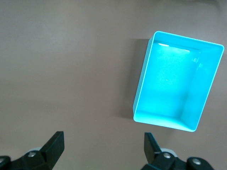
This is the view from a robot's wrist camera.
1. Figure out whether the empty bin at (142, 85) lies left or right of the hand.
Right
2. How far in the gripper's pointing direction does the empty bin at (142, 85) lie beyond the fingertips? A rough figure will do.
Approximately 32 cm
